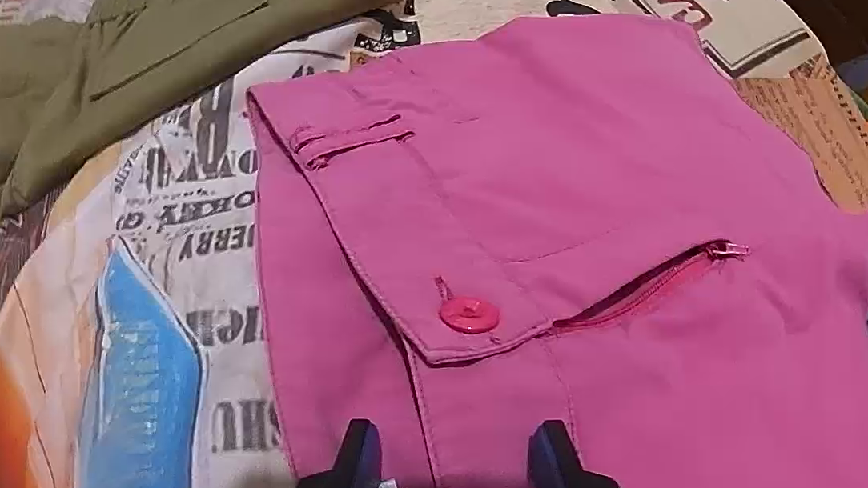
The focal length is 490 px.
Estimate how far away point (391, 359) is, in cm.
13.5
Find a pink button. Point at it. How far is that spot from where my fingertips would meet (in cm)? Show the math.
Where the fingertips would meet: pixel (456, 440), depth ≈ 13.1 cm
Pink button: pixel (464, 314), depth ≈ 14.3 cm
Ahead = object depth − fingertip depth = 14.3 − 13.1 = 1.2 cm
Right of the fingertips ≈ 0.2 cm
Down from the fingertips ≈ -3.4 cm
Distance = √(ahead² + right² + down²) = √(1.2² + 0.2² + (-3.4)²) = 3.6 cm
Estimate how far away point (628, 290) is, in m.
0.160
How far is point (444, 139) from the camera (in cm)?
19.6
